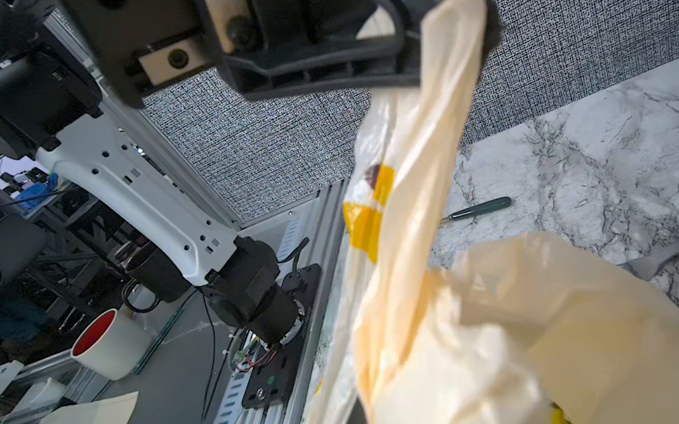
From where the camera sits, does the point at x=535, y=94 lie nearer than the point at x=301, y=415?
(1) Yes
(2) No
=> 2
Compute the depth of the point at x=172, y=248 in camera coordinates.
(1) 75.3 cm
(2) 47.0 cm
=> 2
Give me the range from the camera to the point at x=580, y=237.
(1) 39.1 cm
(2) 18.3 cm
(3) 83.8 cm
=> 1
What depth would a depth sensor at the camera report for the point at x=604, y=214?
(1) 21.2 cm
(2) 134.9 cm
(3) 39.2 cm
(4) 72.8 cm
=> 3
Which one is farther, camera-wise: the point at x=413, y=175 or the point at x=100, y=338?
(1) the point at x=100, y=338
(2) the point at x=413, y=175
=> 1
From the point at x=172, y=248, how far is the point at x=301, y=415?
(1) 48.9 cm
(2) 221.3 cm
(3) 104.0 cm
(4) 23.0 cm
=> 4
